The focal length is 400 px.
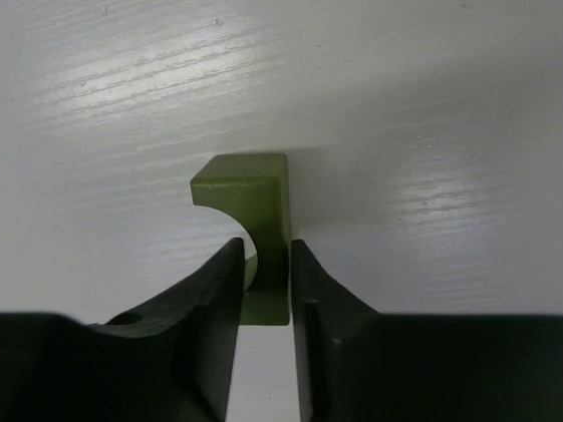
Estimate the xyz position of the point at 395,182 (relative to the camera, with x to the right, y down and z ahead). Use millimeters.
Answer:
(44, -11, 153)

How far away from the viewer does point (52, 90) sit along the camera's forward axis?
0.494 ft

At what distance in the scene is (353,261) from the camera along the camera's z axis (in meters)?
0.168

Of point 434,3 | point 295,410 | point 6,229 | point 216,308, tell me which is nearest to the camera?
point 216,308

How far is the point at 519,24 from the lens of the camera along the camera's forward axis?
127 millimetres

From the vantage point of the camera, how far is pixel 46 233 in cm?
17.7

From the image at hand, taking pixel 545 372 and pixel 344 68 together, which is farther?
pixel 344 68

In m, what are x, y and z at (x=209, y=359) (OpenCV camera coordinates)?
(-0.016, 0.033, 0.089)

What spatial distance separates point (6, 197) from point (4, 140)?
0.087ft

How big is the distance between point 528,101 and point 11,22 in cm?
19.0

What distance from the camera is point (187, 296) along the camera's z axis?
0.297ft

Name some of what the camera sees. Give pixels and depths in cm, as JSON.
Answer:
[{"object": "green block", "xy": [253, 200], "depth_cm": 12.8}]

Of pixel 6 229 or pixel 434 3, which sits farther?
pixel 6 229

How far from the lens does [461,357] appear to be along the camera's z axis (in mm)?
32

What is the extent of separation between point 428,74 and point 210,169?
83mm

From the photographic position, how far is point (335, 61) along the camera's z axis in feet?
0.449

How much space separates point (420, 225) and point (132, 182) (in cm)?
11.9

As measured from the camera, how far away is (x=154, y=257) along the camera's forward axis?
6.97 inches
